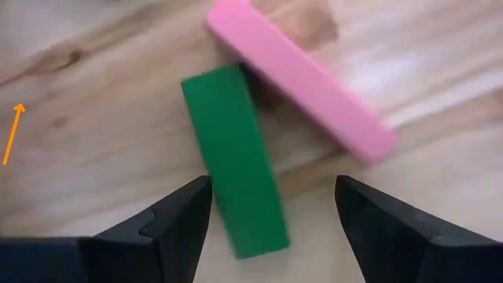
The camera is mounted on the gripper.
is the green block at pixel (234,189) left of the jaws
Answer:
Yes
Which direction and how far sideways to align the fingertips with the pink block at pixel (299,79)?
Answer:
Right: 0.6 centimetres
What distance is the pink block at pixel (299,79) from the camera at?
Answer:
8.8 centimetres
